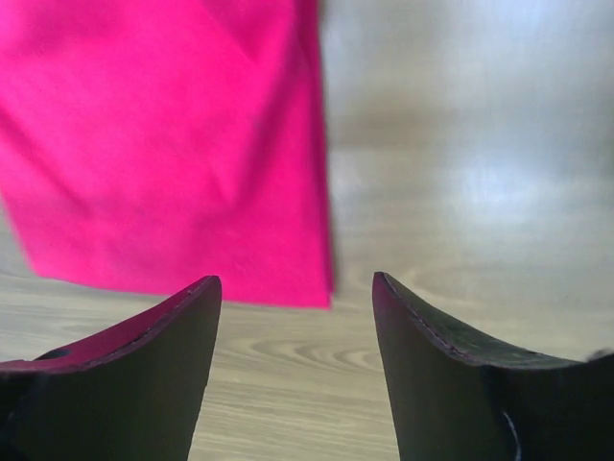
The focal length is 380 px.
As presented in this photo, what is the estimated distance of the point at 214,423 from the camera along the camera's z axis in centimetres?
34.9

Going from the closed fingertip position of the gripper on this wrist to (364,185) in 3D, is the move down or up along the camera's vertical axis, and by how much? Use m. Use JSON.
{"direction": "up", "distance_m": 0.045}

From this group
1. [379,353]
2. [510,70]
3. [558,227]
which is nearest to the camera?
[510,70]

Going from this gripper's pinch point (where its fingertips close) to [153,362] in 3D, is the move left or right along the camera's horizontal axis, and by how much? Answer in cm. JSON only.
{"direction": "left", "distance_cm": 3.0}

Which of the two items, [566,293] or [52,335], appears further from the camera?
[52,335]

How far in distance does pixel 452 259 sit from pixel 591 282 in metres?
0.075

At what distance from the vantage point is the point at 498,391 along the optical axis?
0.168 ft

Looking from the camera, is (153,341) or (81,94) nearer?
(153,341)

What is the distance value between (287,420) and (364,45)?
11.46 inches

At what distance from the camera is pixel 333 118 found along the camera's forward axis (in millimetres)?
196

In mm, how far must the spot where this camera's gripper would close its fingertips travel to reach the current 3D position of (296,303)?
109

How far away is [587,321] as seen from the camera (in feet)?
0.714

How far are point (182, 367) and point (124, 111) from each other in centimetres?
16.8

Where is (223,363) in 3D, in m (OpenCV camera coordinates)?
(-0.069, 0.105, 0.306)

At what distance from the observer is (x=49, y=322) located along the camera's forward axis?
1.090 ft

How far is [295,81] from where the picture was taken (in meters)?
0.185

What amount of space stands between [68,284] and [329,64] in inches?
10.50

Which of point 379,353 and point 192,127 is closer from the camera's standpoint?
point 192,127

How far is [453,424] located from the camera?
6.8cm

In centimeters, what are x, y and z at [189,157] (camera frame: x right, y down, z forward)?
(-6.8, -4.3, 21.5)

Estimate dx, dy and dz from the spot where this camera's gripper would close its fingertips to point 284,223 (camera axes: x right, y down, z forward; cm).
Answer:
(-0.9, -2.5, 6.9)

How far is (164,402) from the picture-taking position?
9.2 cm

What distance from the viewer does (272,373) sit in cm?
29.9

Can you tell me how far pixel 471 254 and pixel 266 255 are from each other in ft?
0.393

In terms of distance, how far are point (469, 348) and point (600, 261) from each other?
0.175 m

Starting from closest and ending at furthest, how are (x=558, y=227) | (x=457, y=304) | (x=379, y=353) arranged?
(x=558, y=227), (x=457, y=304), (x=379, y=353)

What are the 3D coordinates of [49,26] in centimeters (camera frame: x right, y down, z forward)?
(-13.9, -11.1, 20.1)
